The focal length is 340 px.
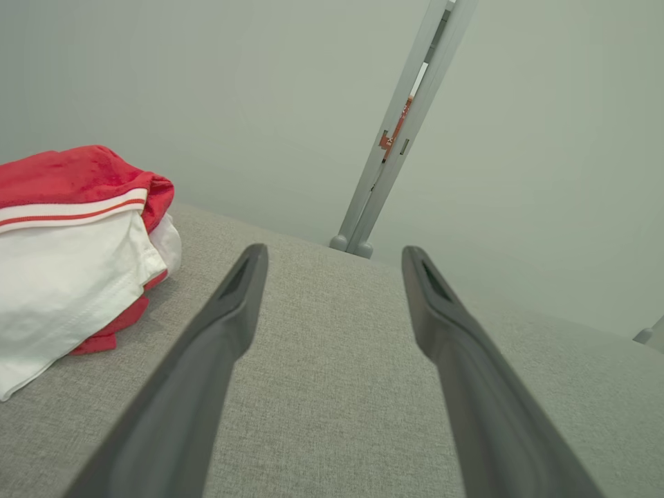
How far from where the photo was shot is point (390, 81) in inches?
25.02

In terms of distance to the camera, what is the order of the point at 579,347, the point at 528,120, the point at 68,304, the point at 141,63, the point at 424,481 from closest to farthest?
the point at 68,304
the point at 424,481
the point at 579,347
the point at 141,63
the point at 528,120

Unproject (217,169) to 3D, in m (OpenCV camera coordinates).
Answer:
(-0.242, -0.169, 0.705)

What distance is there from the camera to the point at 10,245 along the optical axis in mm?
196

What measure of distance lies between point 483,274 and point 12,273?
894mm

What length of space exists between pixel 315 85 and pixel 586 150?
0.59m

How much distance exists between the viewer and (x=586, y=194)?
768mm

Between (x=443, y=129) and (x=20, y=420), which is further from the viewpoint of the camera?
(x=443, y=129)

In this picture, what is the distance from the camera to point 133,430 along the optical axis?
0.05 m

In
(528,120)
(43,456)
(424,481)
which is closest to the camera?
(43,456)

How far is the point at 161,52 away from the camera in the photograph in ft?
1.94

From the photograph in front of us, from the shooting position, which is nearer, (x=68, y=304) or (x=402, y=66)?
(x=68, y=304)

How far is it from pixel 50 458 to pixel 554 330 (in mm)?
574

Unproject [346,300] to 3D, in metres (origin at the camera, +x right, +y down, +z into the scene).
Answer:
(0.015, 0.055, 0.367)

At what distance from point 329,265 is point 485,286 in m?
0.62

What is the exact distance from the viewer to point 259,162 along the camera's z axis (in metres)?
0.70

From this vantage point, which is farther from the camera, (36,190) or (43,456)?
(36,190)

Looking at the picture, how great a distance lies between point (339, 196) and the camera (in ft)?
2.46

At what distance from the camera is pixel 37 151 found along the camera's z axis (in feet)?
2.17

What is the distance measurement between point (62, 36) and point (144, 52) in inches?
5.87

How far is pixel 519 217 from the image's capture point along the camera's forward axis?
0.79 m

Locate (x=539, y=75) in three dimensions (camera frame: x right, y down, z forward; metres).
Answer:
(0.399, -0.334, 0.638)

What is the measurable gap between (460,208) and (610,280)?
1.628ft
